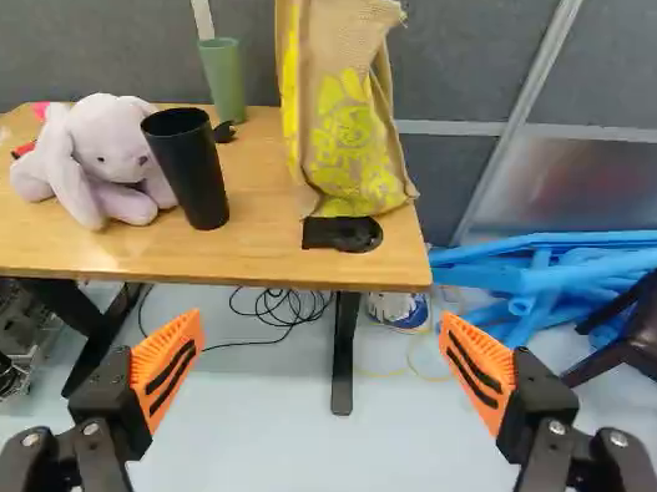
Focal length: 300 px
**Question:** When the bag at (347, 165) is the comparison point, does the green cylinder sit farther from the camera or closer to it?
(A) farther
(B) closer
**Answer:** (A) farther

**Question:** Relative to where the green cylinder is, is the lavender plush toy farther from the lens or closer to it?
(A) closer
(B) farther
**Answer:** (A) closer

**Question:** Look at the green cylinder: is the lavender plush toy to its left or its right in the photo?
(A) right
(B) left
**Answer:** (B) left

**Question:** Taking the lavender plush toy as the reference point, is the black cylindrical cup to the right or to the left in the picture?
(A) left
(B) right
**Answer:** (B) right

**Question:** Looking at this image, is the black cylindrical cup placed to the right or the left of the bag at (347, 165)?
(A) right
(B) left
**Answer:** (B) left

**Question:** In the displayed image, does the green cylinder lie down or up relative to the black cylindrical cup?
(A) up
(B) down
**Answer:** (A) up

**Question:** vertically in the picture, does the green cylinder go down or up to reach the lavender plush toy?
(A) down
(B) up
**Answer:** (A) down

